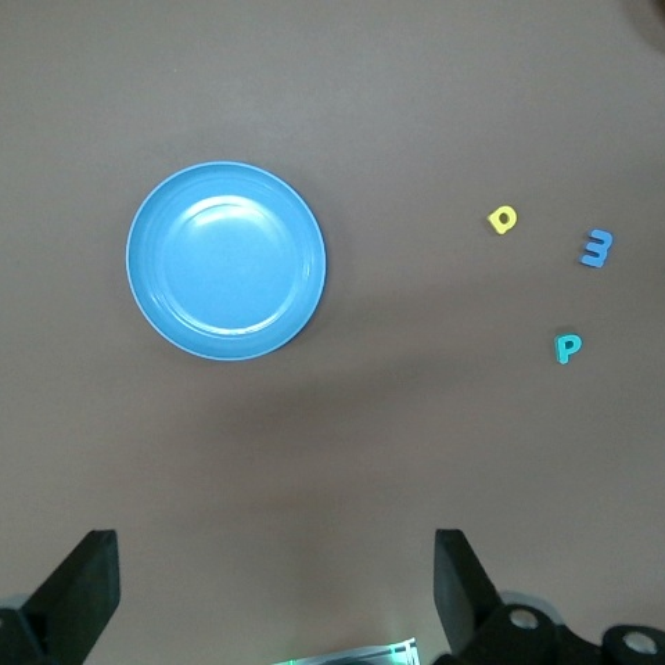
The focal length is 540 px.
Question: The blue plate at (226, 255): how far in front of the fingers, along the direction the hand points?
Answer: The blue plate at (226, 255) is 39.5 centimetres ahead.

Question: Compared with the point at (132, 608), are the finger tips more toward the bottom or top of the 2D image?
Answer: The finger tips are nearer the top of the 2D image than the point at (132, 608).

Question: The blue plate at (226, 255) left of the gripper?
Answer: yes

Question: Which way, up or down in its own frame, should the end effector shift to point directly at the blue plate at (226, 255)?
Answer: The gripper should go up.

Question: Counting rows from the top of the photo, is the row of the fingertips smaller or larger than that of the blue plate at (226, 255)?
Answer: The row number is larger for the fingertips.

